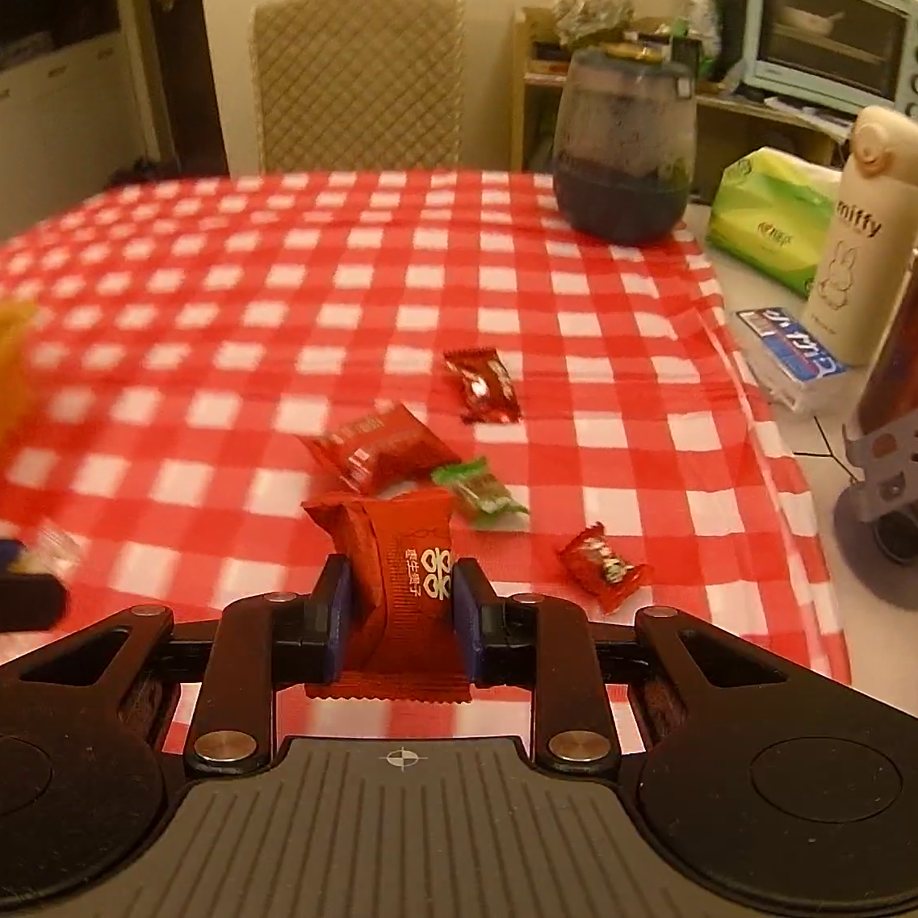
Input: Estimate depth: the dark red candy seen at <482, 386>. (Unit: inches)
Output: 13.1 inches
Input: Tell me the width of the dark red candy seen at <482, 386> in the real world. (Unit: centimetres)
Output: 3.1 centimetres
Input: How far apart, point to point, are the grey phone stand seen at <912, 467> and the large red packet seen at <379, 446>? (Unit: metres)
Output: 0.265 metres
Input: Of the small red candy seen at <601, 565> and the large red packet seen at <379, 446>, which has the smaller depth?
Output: the small red candy
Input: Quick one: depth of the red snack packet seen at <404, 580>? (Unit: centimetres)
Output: 13.0 centimetres
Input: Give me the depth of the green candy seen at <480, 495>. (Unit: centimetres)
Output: 27.7 centimetres
